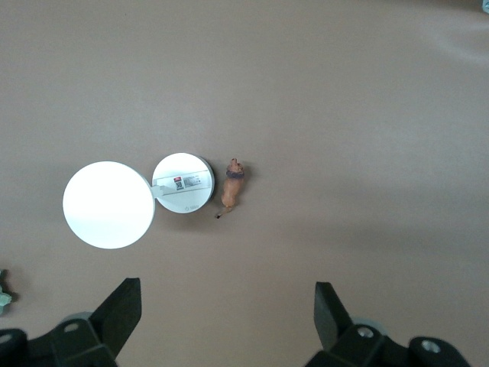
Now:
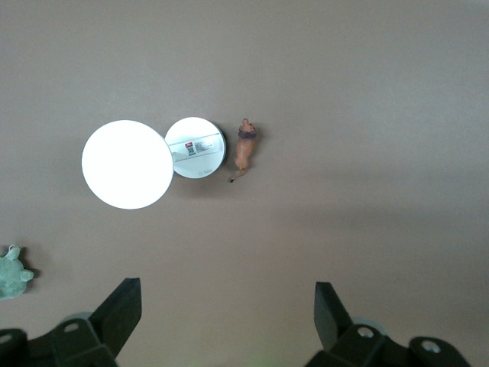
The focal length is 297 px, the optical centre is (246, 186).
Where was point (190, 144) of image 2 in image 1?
[179, 178]
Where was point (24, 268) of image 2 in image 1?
[2, 292]
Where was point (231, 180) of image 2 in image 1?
[218, 216]
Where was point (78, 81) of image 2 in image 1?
[74, 110]
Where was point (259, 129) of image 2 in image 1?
[248, 168]
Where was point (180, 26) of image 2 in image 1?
[177, 64]
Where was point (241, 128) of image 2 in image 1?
[229, 168]
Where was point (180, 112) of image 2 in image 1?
[172, 146]
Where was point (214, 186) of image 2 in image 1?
[200, 220]
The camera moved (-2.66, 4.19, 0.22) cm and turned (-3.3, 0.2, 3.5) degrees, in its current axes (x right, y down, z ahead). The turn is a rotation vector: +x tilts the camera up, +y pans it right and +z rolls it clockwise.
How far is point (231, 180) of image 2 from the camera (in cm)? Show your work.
Same point in image 1: (218, 216)
Lens distortion: small
With the camera's turn undone = (218, 216) rotated by (3.3, -0.2, -3.5) degrees = (218, 200)
Disparity in y = 200 - 180 = 20 px
Pixels from centre = 200 - 186 = 14 px
Depth = (focal length * move down - pixels from centre * move ahead) / disparity = (297 * 4.19 - 14 * 0.22) / 20 = (1244.43 - 3.08) / 20 = 1241.35 / 20 = 62.1 cm
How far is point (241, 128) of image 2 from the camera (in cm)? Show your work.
Same point in image 1: (229, 168)
Lens distortion: small
With the camera's turn undone = (229, 168) rotated by (3.3, -0.2, -3.5) degrees = (226, 152)
Disparity in y = 152 - 128 = 24 px
Pixels from centre = 152 - 186 = -34 px
Depth = (focal length * move down - pixels from centre * move ahead) / disparity = (297 * 4.19 - (-34) * 0.22) / 24 = (1244.43 - (-7.48)) / 24 = 1251.91 / 24 = 52.2 cm
